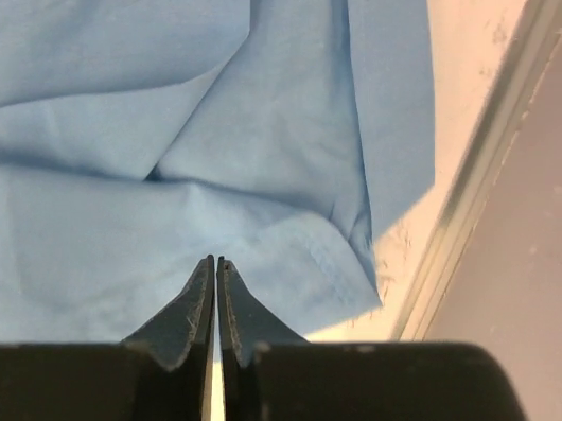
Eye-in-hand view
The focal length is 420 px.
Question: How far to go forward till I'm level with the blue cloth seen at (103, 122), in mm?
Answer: About 78mm.

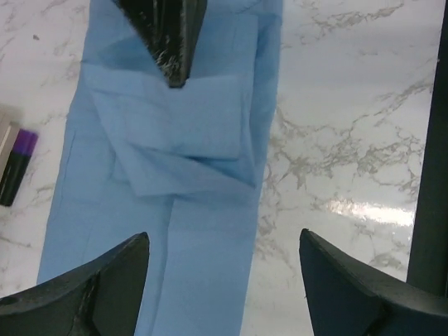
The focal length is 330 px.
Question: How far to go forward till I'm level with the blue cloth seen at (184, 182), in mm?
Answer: About 148mm.

